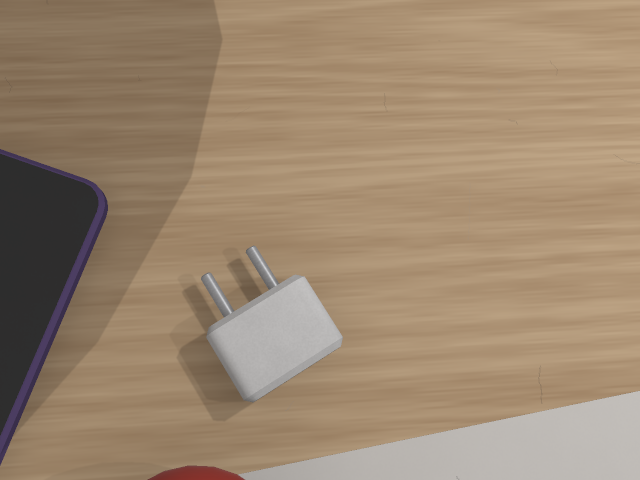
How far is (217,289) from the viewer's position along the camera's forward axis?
10.16 inches

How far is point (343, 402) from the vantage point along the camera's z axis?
0.263 meters

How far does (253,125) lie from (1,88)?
0.100m

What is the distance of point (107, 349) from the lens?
0.262m

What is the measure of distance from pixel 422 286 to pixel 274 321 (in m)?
0.061

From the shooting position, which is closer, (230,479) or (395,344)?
(230,479)

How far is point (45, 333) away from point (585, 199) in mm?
211

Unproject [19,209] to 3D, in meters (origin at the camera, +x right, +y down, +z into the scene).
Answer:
(-0.110, -0.011, 0.262)

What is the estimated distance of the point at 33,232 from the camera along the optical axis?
260 mm

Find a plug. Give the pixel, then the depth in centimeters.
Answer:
[270, 332], 24.9 centimeters

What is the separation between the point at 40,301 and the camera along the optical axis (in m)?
0.255

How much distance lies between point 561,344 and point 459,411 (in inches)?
1.86

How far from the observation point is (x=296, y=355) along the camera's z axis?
24.8 cm

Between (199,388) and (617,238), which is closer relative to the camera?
(199,388)

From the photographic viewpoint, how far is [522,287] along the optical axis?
0.276 meters

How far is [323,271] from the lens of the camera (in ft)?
0.895

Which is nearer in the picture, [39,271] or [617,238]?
[39,271]

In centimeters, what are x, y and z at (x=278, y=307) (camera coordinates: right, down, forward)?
(-1.5, 2.4, 25.1)
